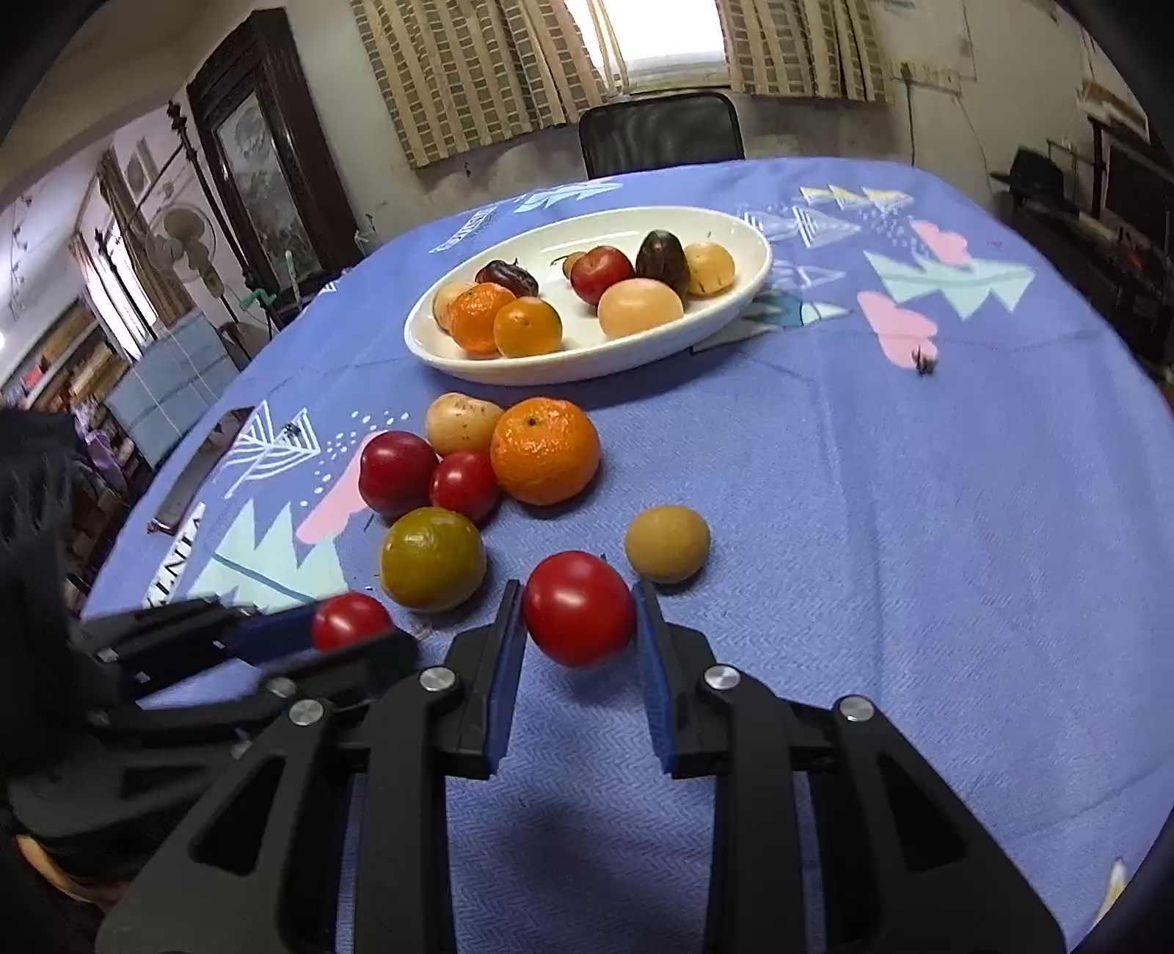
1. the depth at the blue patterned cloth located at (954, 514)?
0.129 m.
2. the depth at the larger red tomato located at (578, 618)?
0.104 m.
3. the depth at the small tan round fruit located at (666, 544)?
0.139 m.
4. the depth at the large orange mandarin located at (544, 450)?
0.171 m.
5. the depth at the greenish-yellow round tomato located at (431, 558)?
0.148 m.
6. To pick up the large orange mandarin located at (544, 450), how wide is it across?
0.044 m.
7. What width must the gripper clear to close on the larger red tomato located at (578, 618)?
0.027 m.
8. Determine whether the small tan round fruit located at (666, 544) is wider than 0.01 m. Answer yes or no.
Yes.
